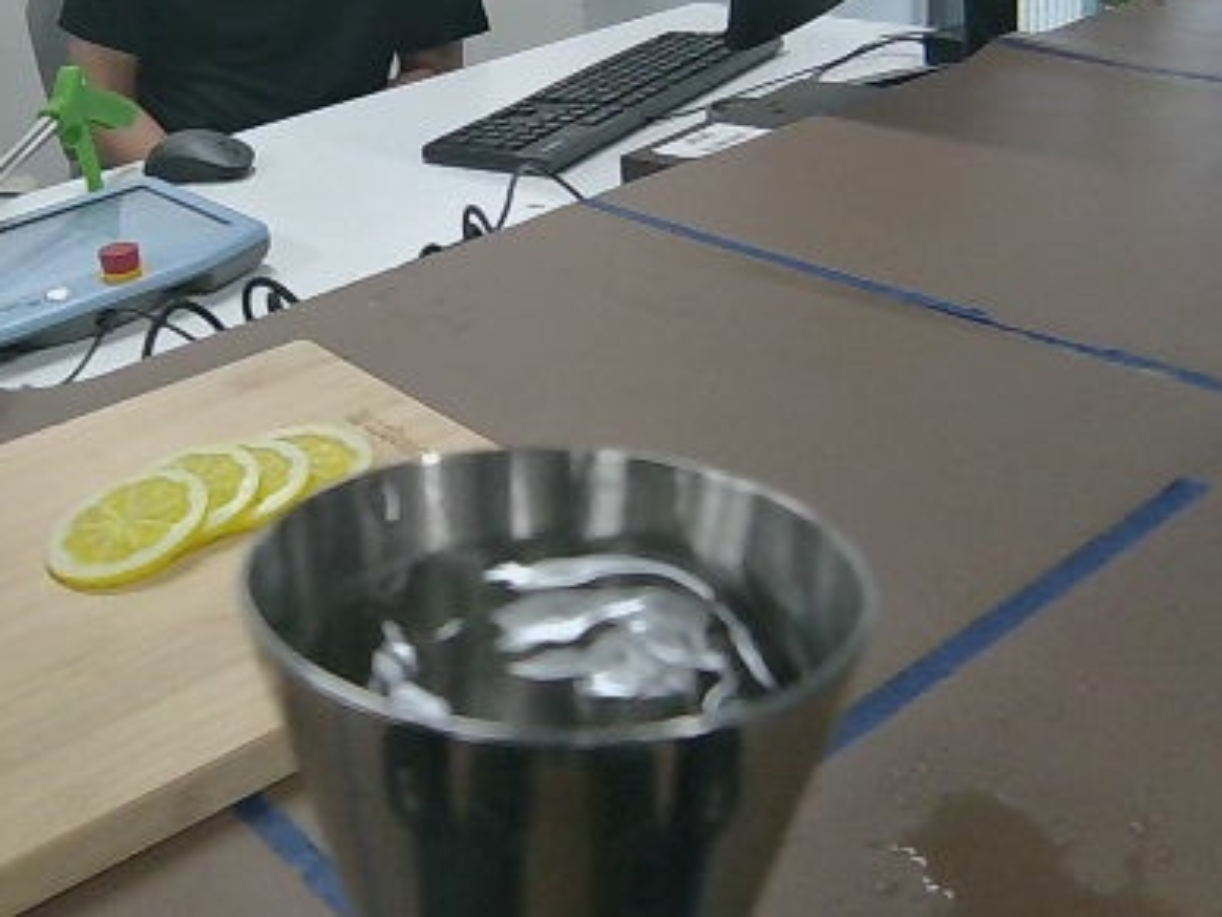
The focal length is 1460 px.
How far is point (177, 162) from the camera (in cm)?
135.0
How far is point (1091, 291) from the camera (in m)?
0.657
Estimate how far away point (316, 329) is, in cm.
72.1
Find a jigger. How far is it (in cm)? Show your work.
Pixel: (555, 858)
Endpoints: (291, 737), (826, 737)
Size in pixels = 826 − 291 = 535 px
Physical size ≈ 4.1 cm
Distance from the camera = focal length × physical size / size in pixels = 1460 × 4.1 / 535 = 11.2 cm
